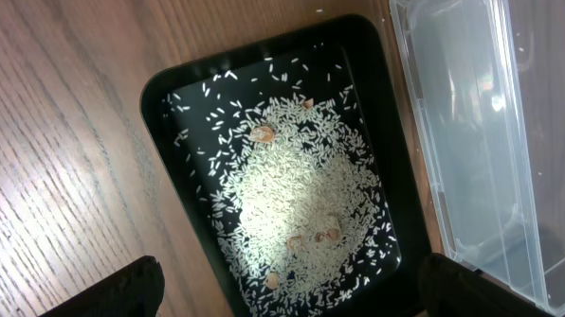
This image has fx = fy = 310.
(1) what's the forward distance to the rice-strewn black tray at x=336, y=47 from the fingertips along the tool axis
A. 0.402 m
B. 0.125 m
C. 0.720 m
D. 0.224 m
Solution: D
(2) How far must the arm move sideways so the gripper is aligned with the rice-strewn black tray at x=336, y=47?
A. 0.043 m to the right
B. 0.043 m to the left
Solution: A
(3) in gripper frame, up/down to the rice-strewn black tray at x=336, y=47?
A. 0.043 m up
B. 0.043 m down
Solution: A
